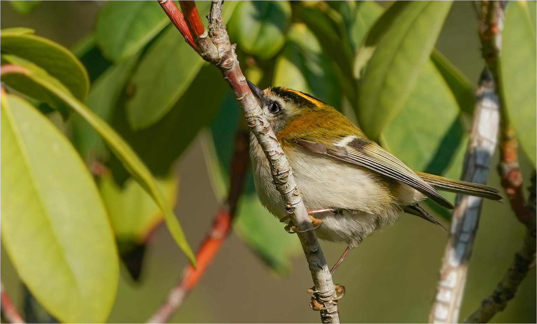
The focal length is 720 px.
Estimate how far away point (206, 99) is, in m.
0.258
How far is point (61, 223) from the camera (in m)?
0.209
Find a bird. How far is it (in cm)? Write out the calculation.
Location: (342, 171)
Edges: (252, 134), (499, 199)
Size in pixels = √((499 − 252)² + (199 − 134)²) = 255 px
Actual size ≈ 8.2 cm
Distance = focal length × actual size / size in pixels = 720 × 8.2 / 255 = 23.2 cm
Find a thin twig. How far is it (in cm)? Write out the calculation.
Location: (467, 205)
Edges: (444, 322), (489, 72)
Size in pixels = √((489 − 444)² + (322 − 72)²) = 254 px
Actual size ≈ 8.3 cm
Distance = focal length × actual size / size in pixels = 720 × 8.3 / 254 = 23.5 cm
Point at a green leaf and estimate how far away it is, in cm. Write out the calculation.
Location: (117, 149)
Edges: (15, 57), (194, 263)
Size in pixels = √((194 − 15)² + (263 − 57)²) = 273 px
Actual size ≈ 8.2 cm
Distance = focal length × actual size / size in pixels = 720 × 8.2 / 273 = 21.6 cm
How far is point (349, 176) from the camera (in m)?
0.232
